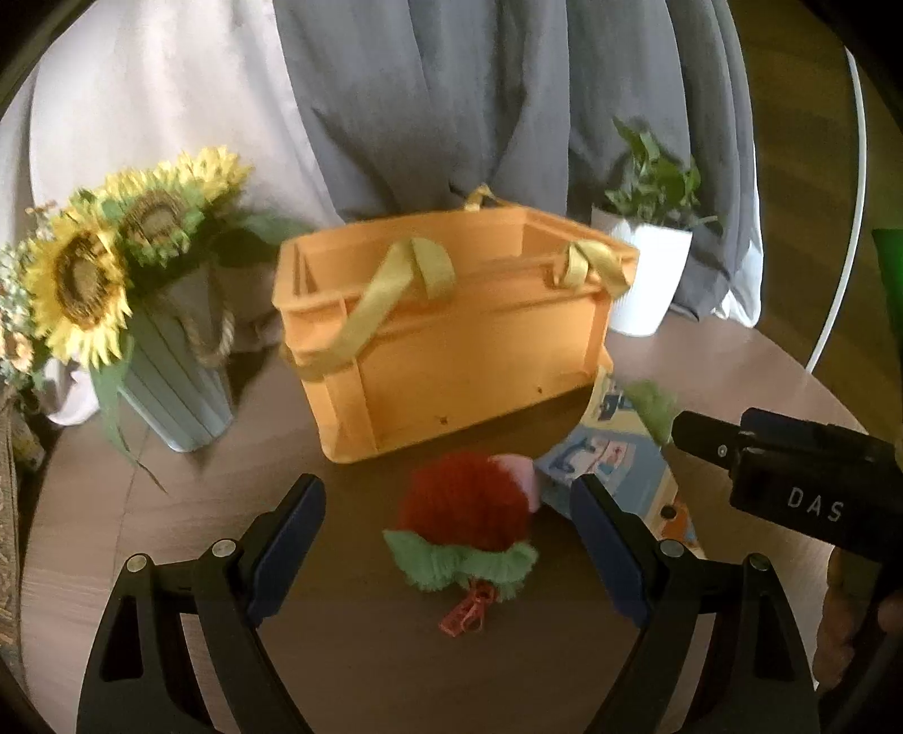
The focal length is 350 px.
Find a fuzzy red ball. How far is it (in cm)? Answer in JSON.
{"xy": [462, 498], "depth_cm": 16.4}
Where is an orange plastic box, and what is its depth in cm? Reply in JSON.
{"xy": [512, 340], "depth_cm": 26.2}
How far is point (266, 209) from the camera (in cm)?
30.9
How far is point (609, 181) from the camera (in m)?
0.423
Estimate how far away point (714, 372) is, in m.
0.345
